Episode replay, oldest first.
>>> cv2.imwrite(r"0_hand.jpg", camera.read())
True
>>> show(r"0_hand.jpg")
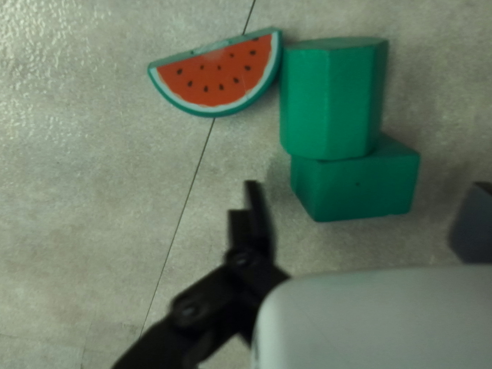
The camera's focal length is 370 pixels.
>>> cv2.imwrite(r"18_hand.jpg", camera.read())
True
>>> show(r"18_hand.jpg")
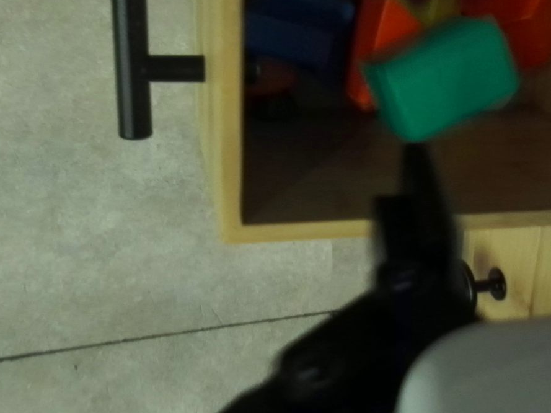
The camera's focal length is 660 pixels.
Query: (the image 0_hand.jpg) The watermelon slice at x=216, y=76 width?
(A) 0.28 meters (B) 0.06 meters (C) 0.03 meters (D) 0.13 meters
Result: (C)
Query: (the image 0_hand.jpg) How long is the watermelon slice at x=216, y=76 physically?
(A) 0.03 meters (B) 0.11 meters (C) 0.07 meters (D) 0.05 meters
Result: (D)
